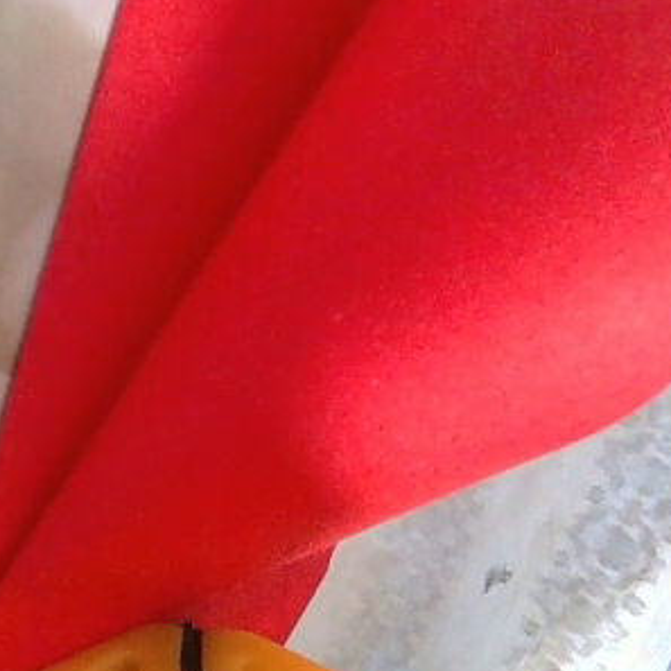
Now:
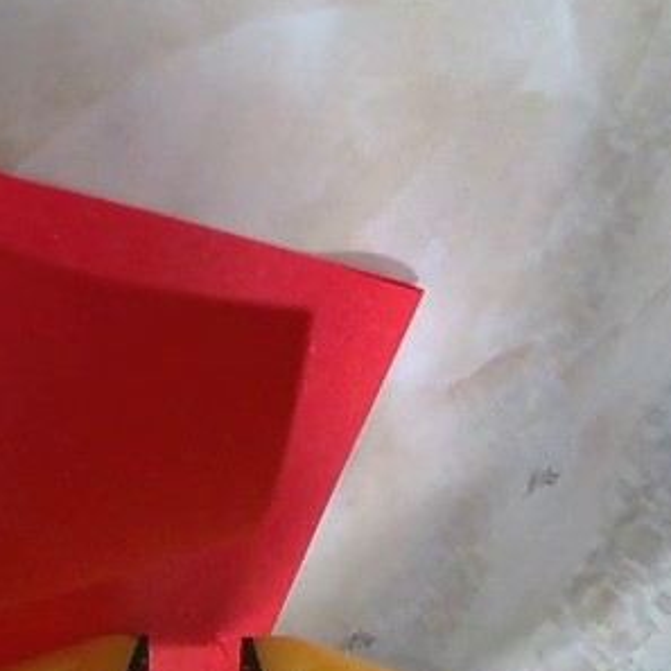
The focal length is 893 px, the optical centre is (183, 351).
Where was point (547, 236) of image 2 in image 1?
hidden
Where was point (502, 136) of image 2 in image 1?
hidden
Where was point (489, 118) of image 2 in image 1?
hidden
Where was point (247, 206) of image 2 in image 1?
hidden
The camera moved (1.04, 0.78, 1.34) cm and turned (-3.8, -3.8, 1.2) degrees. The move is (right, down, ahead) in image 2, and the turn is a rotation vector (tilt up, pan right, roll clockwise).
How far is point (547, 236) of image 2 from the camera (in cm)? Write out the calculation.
In image 1: hidden, so can't triangulate
Depth by eye ~ 11.9 cm
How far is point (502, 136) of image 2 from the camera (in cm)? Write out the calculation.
In image 1: hidden, so can't triangulate
Depth by eye ~ 9.9 cm
